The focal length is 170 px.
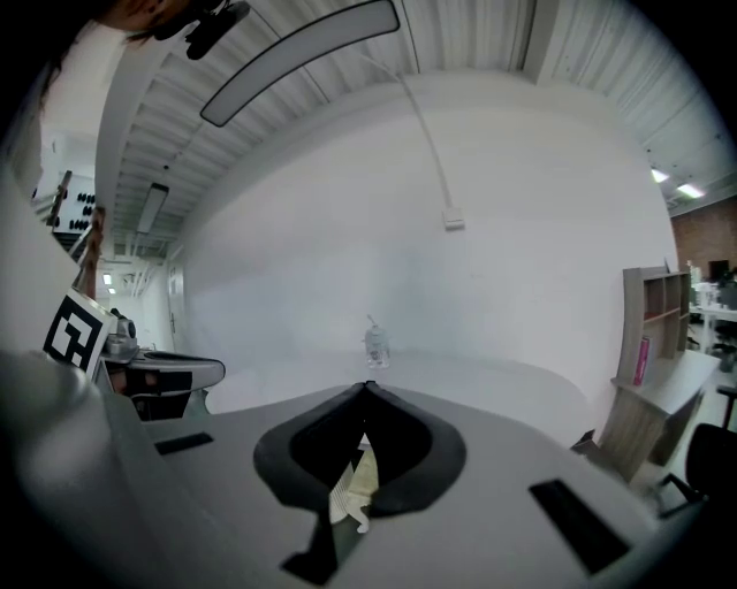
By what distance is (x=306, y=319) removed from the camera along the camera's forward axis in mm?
963

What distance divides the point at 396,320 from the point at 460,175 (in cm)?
78.9

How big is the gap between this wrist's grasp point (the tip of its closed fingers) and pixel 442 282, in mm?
732

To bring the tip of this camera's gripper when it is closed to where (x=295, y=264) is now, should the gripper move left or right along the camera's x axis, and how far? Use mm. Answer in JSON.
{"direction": "left", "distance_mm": 435}

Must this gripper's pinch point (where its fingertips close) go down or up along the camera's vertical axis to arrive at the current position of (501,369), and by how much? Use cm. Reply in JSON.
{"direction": "down", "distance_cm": 21.1}

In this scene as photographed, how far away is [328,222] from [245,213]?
0.85 m

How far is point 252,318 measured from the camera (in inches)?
43.86

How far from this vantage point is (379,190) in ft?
2.73

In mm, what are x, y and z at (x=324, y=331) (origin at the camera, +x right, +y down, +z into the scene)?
(-248, 200, 928)

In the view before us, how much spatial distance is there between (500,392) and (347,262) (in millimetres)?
825

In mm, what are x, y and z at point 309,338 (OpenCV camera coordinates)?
(-347, 250, 960)

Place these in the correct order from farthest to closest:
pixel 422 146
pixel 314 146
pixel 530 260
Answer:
pixel 314 146 → pixel 422 146 → pixel 530 260

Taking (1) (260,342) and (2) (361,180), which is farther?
(1) (260,342)

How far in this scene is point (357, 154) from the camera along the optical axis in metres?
0.87

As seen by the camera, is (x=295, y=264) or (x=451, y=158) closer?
(x=451, y=158)

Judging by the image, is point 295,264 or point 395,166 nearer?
point 395,166

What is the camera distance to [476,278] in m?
0.70

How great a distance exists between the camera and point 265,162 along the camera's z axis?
1.12m

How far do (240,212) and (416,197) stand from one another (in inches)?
55.20

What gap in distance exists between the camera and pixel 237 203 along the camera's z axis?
1210 mm

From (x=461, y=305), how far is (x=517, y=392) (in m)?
0.43

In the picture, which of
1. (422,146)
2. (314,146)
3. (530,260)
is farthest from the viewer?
(314,146)

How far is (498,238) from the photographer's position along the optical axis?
0.67m

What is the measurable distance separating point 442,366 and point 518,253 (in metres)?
0.61

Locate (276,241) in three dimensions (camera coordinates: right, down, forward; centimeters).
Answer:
(-60.6, -35.9, 103.9)

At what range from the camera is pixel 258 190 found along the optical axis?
1.12 m

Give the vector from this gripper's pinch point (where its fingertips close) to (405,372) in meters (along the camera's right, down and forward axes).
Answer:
(0.145, 0.237, 0.514)
